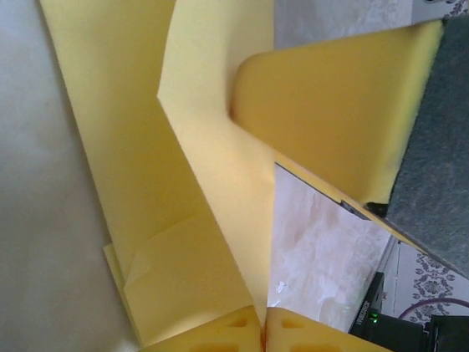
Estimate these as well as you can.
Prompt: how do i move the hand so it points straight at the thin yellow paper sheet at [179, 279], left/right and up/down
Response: To aim the arm at the thin yellow paper sheet at [179, 279], jog it 0.024 metres to the left and 0.012 metres up.

